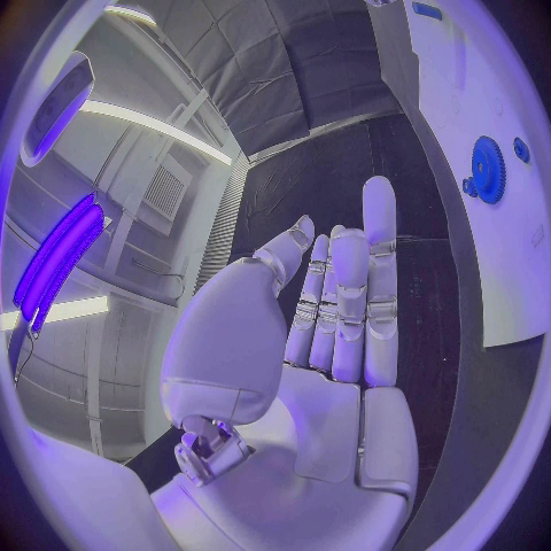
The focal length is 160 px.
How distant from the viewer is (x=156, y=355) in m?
1.285

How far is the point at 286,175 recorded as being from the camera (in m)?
1.064

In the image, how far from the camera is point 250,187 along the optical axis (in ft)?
4.149

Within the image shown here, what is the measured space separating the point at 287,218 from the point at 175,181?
1.692 m

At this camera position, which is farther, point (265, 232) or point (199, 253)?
point (199, 253)

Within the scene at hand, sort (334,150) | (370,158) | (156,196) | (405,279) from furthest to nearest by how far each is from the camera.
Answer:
(156,196), (334,150), (370,158), (405,279)

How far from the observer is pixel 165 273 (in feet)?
5.420

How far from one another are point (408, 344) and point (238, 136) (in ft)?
5.447

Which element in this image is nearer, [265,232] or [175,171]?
[265,232]

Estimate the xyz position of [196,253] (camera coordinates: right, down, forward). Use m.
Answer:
(-0.836, -0.195, 1.468)

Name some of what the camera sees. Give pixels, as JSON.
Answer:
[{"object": "gear", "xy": [487, 169]}, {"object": "board", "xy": [505, 264]}]

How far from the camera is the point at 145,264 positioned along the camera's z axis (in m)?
1.433

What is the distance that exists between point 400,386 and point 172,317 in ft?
5.858

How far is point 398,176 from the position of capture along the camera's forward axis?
0.626 meters

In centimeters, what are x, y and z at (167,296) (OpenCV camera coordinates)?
(-121.9, 17.6, 144.8)

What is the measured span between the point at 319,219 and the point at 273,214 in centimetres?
33.5

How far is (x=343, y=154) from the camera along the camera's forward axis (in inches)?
33.13

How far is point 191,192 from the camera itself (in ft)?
6.041
